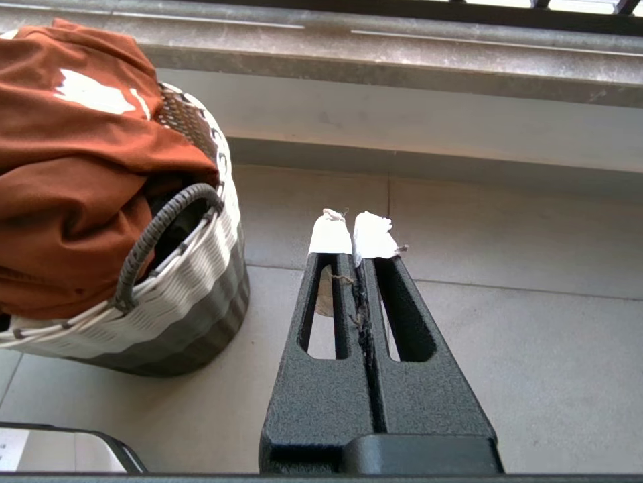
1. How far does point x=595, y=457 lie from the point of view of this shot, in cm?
66.2
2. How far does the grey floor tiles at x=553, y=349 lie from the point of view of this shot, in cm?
74.3
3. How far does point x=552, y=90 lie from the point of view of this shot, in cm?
69.0
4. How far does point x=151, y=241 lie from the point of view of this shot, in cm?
35.0
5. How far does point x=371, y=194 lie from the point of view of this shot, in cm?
88.8
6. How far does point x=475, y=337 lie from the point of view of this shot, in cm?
74.6
